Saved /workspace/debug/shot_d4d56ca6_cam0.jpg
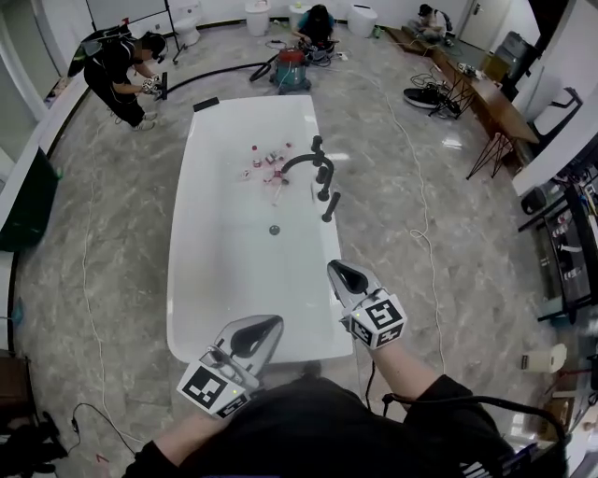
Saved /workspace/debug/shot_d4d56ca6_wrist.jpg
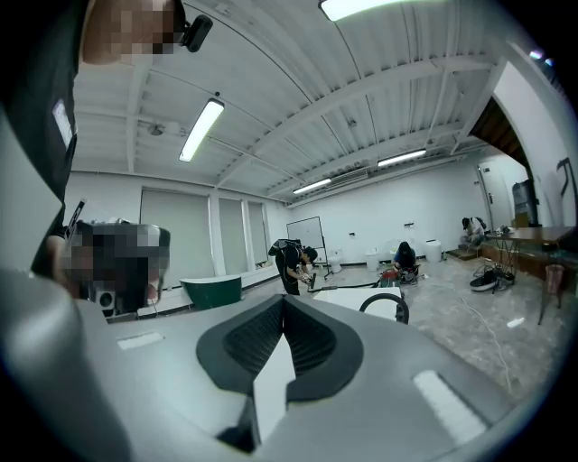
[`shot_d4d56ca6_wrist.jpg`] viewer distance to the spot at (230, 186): 3.4 m
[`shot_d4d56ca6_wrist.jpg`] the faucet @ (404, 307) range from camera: 0.4 m
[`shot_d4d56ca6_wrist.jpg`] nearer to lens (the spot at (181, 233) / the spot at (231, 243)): The spot at (181, 233)
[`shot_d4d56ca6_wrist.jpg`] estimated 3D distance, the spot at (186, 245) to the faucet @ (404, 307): 3.6 m
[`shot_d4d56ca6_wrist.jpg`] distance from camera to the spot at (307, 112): 1.6 m
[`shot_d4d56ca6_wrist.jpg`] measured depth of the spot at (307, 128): 2.0 m
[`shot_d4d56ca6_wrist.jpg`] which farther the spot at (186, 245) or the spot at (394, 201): The spot at (394, 201)
